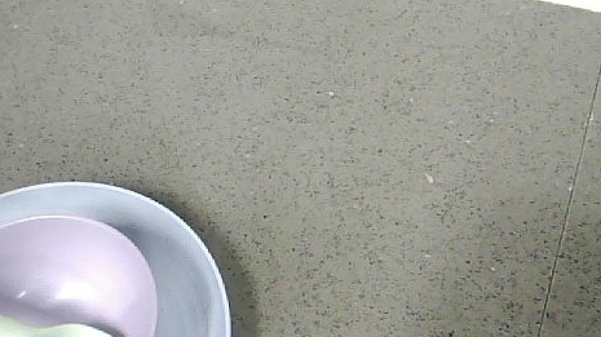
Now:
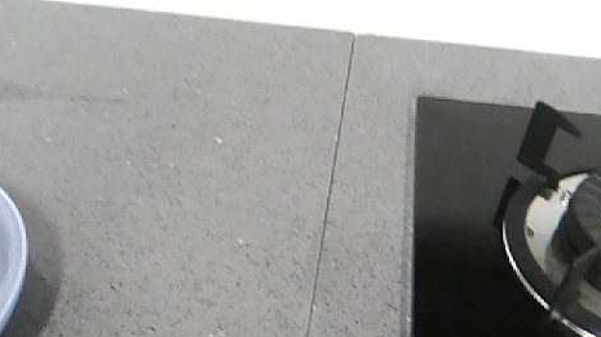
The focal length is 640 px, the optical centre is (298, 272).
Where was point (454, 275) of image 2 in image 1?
out of view
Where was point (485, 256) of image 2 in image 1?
out of view
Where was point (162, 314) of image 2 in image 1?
out of view
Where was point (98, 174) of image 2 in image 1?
[298, 211]
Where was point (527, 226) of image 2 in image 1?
out of view
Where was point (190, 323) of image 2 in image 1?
out of view
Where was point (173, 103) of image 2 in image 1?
[383, 114]
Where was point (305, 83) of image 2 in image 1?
[541, 96]
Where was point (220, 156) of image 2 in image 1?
[429, 200]
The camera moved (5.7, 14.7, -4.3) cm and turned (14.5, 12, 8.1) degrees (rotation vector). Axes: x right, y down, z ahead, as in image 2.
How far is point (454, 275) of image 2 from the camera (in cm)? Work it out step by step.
In image 1: out of view, so can't triangulate
Depth by eye ≈ 41.0 cm
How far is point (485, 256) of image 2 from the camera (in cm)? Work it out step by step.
In image 1: out of view, so can't triangulate
Depth by eye ≈ 42.2 cm
